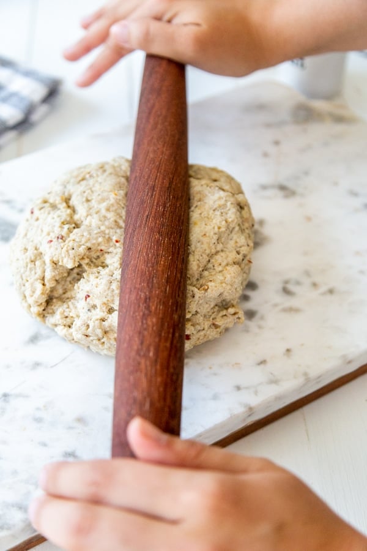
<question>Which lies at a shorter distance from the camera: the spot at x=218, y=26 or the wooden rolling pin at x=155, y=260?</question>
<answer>The wooden rolling pin at x=155, y=260</answer>
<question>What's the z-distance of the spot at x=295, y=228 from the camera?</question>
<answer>72.9 centimetres</answer>
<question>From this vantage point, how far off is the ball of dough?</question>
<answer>62.0 centimetres</answer>
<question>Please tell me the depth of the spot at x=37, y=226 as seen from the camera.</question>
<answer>64.3 centimetres</answer>
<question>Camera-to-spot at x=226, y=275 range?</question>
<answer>60.6 centimetres</answer>
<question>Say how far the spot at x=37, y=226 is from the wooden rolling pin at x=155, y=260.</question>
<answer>12.3 centimetres</answer>
